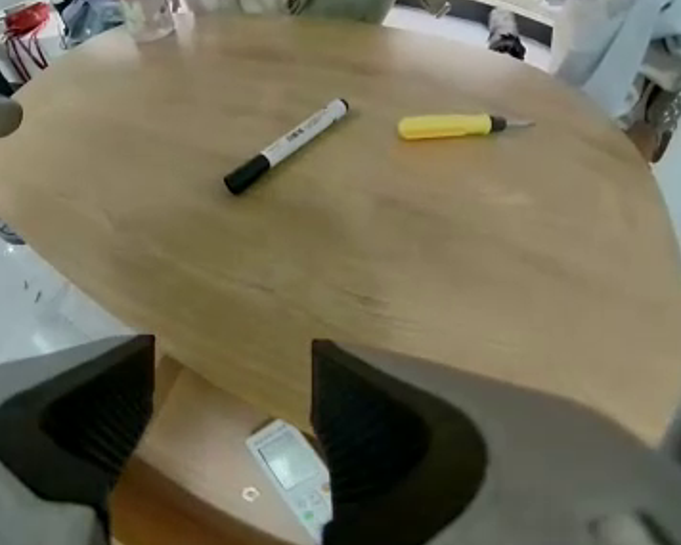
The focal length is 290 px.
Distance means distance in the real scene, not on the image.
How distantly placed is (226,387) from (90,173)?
238 millimetres

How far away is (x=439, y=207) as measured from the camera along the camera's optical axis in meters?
0.234

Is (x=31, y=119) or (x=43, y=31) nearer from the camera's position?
(x=31, y=119)

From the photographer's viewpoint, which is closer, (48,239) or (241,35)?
(48,239)

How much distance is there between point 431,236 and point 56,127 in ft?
1.441

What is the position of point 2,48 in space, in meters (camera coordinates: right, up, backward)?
(-1.438, 0.948, -0.426)

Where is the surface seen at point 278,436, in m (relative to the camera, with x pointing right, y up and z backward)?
(-0.043, -0.140, -0.238)

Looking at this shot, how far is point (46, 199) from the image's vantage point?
0.584ft

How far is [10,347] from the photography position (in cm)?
45.5

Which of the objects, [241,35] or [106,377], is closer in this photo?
[106,377]

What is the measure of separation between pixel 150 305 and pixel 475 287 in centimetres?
22.2

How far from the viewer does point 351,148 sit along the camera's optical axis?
246 mm

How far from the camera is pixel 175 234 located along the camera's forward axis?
0.629 ft

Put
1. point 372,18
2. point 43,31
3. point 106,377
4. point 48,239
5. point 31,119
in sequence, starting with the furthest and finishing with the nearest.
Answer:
point 43,31
point 372,18
point 31,119
point 48,239
point 106,377

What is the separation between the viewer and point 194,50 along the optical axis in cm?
29.7

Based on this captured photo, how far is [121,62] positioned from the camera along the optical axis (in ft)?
0.903

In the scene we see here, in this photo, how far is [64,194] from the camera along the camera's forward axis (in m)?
0.184

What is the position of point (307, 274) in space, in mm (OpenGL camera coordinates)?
(-22, -2, -197)

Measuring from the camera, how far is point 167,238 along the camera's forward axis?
0.190 m

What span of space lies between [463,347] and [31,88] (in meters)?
0.679

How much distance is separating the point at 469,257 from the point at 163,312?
8.51 inches

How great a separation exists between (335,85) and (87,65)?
0.426 meters

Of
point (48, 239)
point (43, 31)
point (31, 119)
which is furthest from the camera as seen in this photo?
point (43, 31)
